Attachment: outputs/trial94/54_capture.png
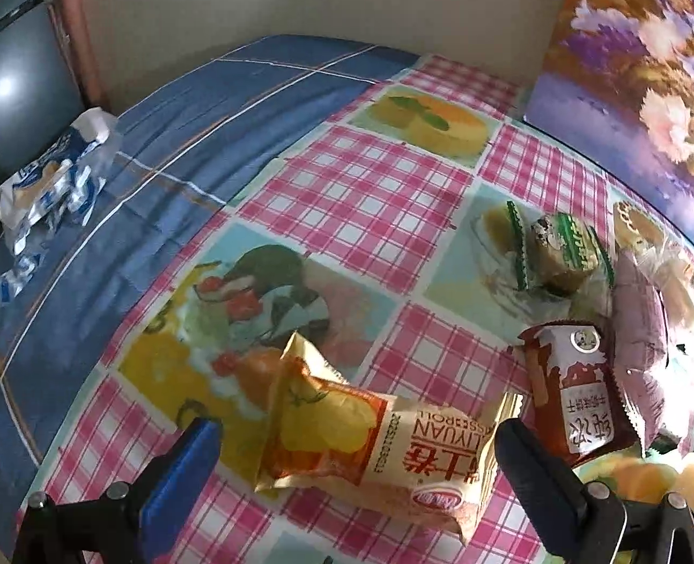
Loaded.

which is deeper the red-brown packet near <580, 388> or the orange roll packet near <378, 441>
red-brown packet
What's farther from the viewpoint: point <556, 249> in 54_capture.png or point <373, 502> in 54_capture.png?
point <556, 249> in 54_capture.png
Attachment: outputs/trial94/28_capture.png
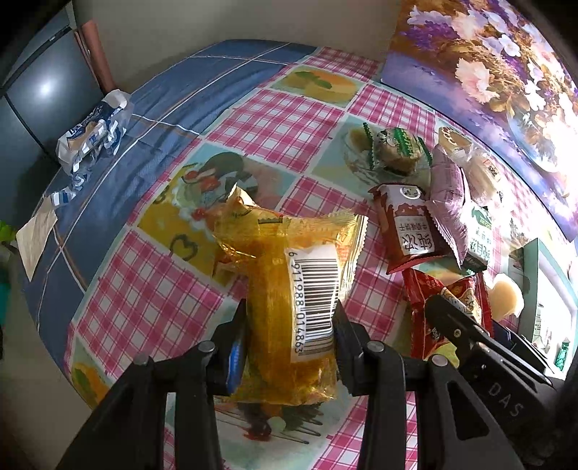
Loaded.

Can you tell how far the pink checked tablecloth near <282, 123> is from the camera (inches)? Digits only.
8.8
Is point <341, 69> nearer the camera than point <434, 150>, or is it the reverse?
point <434, 150>
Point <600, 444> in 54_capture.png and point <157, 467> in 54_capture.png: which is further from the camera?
point <600, 444> in 54_capture.png
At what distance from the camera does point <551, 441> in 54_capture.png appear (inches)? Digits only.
4.6
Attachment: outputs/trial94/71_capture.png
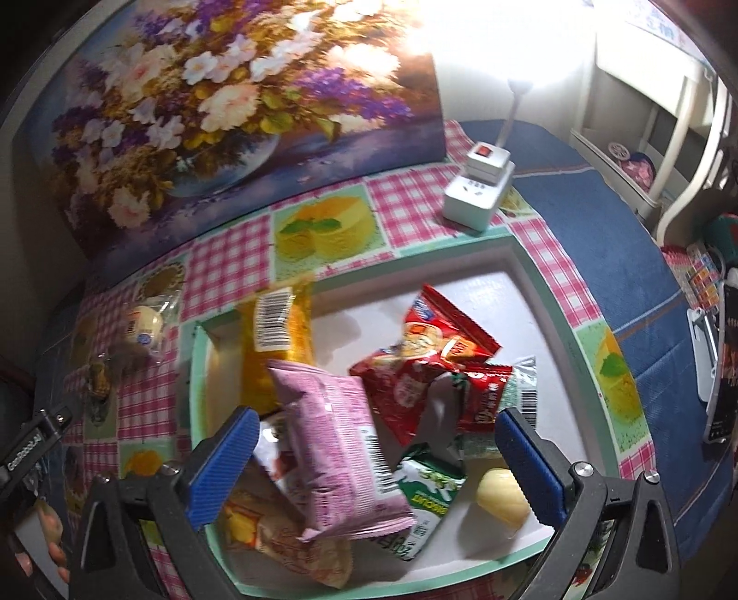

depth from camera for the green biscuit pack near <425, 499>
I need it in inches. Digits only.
5.6
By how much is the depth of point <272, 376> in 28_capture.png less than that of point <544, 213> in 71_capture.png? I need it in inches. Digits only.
6.8
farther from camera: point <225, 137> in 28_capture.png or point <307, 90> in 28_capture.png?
point <307, 90> in 28_capture.png
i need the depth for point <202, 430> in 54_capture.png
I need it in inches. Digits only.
3.5
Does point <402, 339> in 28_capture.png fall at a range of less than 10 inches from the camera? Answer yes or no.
Yes.
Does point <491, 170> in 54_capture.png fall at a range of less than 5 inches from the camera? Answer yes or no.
No.
